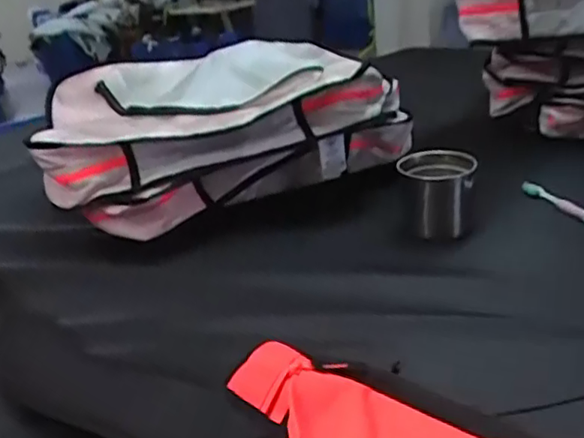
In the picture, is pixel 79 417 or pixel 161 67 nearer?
pixel 79 417

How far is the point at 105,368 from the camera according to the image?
1.854 feet

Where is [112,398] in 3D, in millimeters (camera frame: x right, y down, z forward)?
(-155, 156, 512)

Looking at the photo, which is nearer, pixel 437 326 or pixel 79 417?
pixel 79 417

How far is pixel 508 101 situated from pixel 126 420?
3.298 feet

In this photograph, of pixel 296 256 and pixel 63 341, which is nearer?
pixel 63 341

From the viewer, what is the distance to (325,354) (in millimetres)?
614

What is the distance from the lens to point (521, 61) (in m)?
1.19

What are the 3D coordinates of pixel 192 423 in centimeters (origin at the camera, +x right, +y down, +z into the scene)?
(-7.8, 16.1, 46.5)

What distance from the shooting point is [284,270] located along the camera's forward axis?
76.6 cm

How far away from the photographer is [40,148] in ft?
2.50

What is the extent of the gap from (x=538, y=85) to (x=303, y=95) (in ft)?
1.76

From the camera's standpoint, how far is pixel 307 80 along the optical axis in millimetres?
872

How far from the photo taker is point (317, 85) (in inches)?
34.06

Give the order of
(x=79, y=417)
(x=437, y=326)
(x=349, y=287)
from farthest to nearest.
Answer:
1. (x=349, y=287)
2. (x=437, y=326)
3. (x=79, y=417)

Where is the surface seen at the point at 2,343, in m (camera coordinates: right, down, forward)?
(-0.331, 0.142, 0.675)

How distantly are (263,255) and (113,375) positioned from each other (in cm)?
29.4

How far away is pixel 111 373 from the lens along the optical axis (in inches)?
21.77

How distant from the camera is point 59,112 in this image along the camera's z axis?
0.98m

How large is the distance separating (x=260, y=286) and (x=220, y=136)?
0.24 metres

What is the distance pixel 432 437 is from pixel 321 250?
0.39 meters

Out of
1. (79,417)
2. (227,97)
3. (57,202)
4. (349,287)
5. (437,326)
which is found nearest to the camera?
(79,417)

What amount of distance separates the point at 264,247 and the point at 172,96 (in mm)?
385
